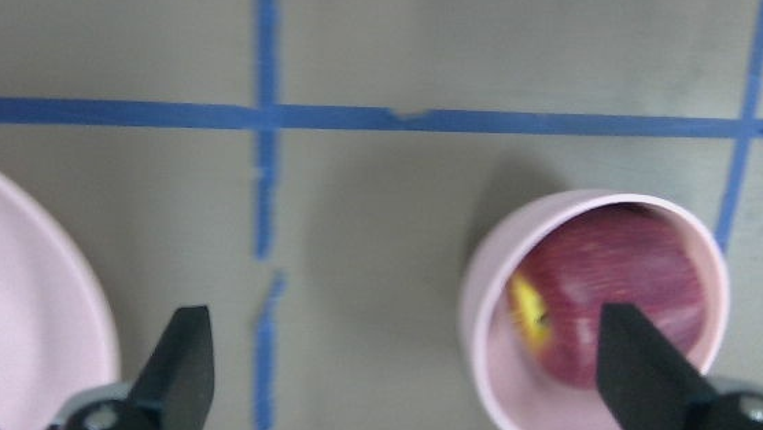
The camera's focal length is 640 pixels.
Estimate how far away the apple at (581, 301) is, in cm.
25.7
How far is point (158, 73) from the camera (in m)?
0.245
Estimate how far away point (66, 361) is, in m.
0.252
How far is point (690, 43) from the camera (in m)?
0.301
